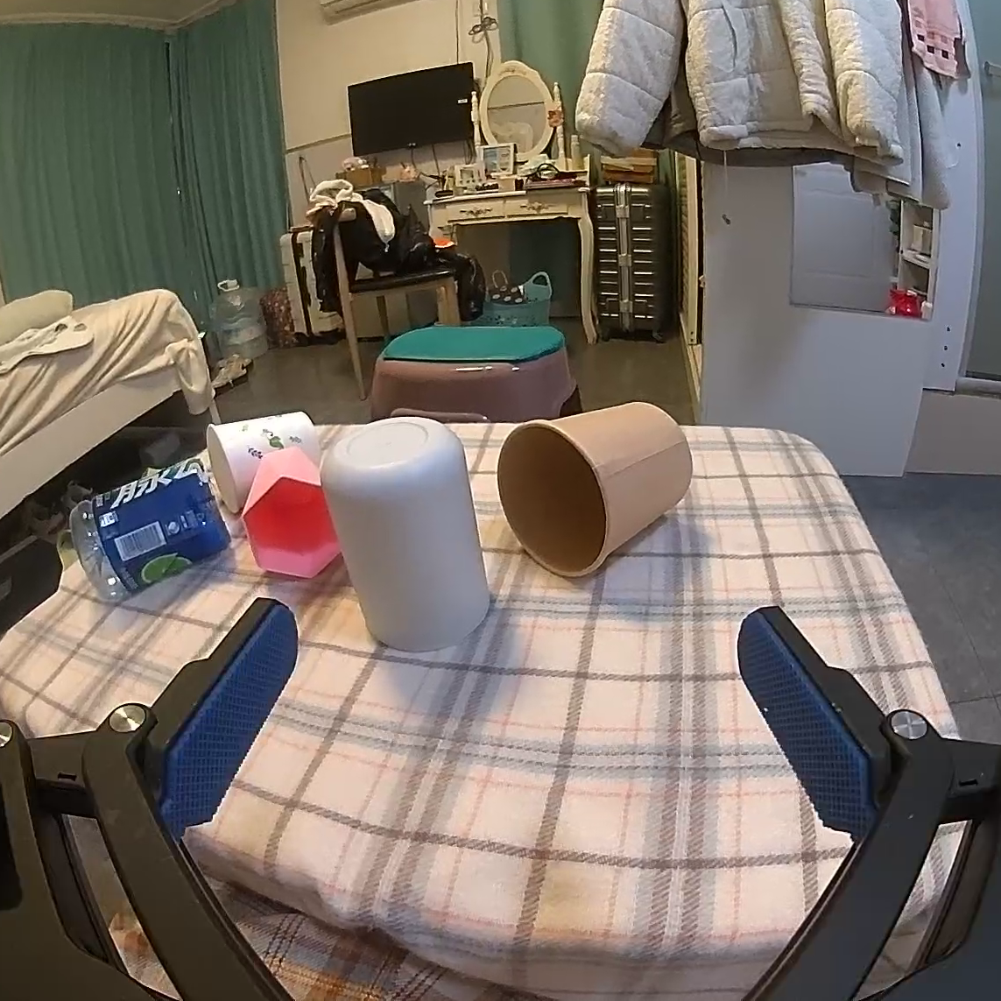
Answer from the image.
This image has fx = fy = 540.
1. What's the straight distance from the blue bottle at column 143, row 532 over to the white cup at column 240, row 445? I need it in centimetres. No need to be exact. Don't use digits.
Ten centimetres.
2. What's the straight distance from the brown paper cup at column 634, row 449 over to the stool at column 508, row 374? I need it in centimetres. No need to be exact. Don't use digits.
Fifty-three centimetres.
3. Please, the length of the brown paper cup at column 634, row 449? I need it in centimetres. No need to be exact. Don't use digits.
Twelve centimetres.
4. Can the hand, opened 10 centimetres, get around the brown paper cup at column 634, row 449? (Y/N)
Y.
